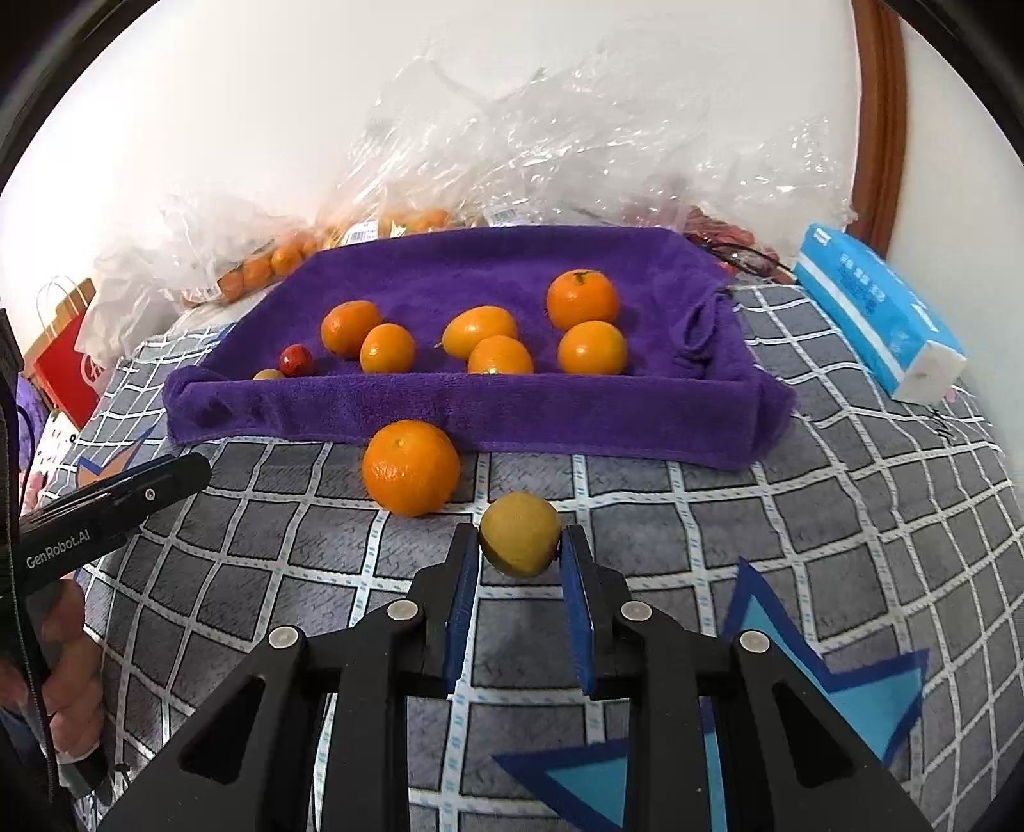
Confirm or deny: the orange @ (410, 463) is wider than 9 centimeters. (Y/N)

N

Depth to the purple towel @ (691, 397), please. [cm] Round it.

15 centimeters

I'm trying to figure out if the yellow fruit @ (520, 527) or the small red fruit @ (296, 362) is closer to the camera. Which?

the yellow fruit

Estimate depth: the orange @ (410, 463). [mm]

143 millimeters

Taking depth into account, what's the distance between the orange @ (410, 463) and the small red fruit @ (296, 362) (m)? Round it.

0.13 meters

